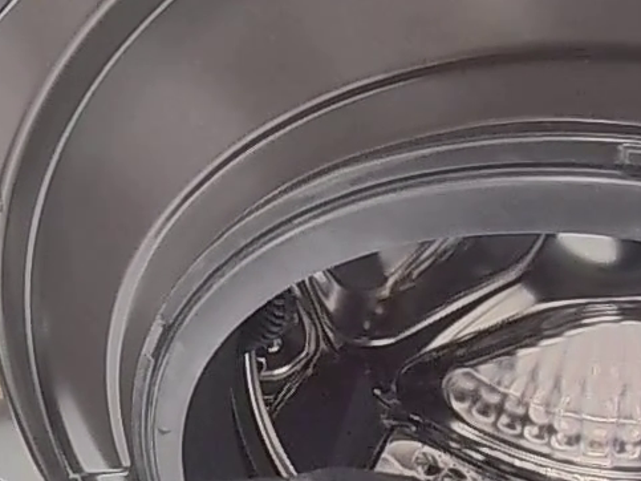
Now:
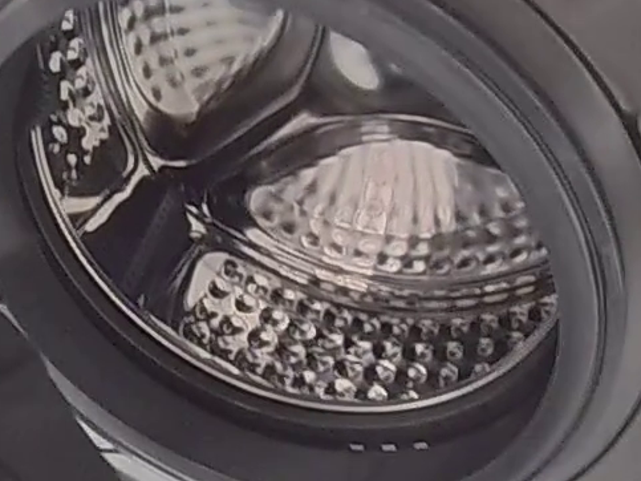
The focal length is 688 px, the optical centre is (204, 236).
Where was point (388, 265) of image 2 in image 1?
[625, 452]
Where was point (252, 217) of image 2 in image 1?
[451, 402]
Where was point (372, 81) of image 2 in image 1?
[608, 256]
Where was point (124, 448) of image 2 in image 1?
out of view
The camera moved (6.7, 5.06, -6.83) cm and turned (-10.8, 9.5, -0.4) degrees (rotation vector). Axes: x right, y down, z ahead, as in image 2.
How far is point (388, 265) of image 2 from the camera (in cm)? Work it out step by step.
In image 1: (625, 452)
Lens distortion: too large to triangulate
Depth by eye ~ 59.7 cm
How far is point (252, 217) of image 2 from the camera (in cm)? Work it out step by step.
In image 1: (451, 402)
Lens distortion: too large to triangulate
Depth by eye ~ 66.4 cm
